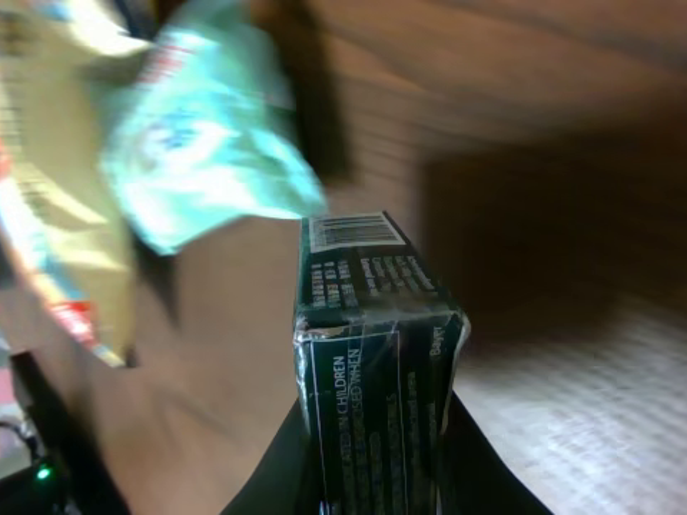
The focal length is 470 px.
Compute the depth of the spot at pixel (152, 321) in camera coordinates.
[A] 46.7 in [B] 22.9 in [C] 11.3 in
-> C
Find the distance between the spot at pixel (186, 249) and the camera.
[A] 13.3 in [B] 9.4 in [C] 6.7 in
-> B
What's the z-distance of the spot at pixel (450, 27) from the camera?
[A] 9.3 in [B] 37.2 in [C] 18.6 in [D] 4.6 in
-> D
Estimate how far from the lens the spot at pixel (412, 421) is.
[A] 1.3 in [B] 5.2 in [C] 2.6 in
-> C
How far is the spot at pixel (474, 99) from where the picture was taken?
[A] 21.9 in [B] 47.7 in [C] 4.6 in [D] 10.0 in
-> C
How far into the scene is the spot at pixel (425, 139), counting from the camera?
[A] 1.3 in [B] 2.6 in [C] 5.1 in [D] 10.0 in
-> C
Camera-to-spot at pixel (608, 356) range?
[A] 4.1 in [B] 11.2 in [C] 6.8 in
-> A
